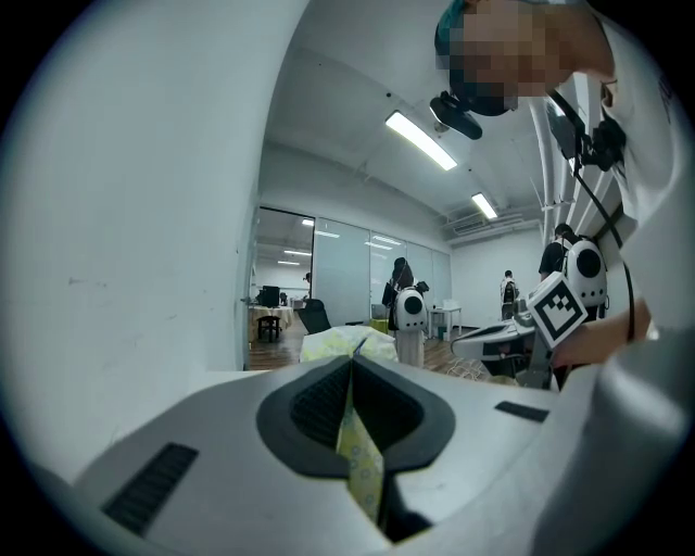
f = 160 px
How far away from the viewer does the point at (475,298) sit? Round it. Estimated at 4.0 m.
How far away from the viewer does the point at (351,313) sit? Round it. Estimated at 2.6 m.
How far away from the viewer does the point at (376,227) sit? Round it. Estimated at 3.1 m.
